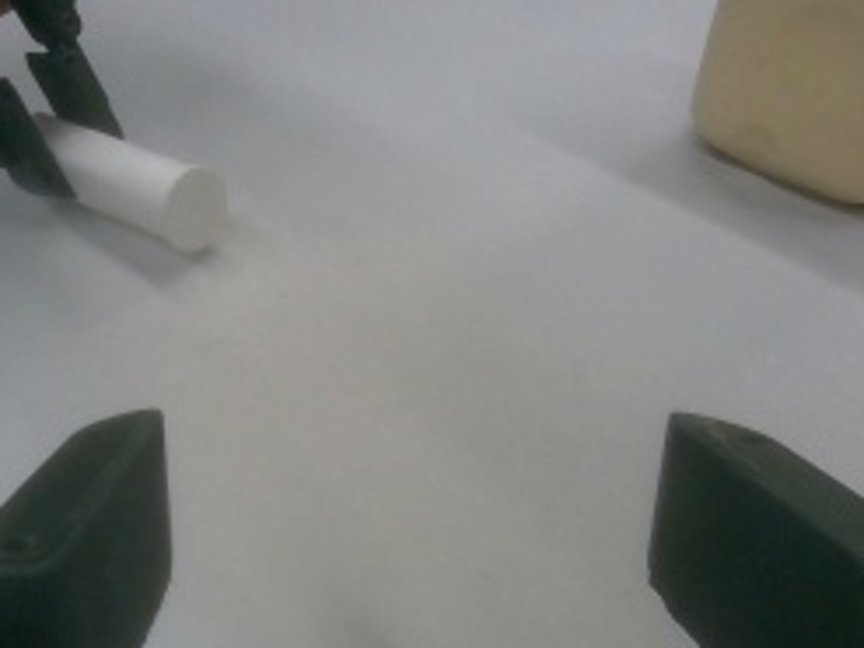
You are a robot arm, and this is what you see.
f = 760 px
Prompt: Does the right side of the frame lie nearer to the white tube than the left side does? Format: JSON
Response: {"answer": "no"}

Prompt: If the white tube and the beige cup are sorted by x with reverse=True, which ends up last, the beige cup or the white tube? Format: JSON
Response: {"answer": "the white tube"}

